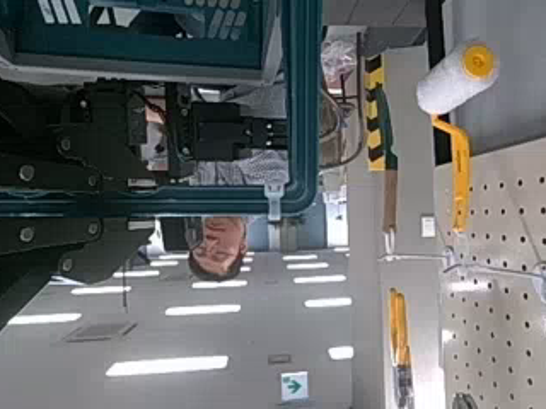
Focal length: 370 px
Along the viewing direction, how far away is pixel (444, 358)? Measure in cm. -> roughly 52.2 centimeters
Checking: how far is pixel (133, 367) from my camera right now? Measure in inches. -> roughly 168.5 inches
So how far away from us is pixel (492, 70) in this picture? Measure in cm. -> roughly 28.2 centimeters
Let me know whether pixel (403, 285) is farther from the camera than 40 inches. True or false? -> true
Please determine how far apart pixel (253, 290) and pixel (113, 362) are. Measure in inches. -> roughly 70.6 inches
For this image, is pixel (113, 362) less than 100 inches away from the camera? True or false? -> false
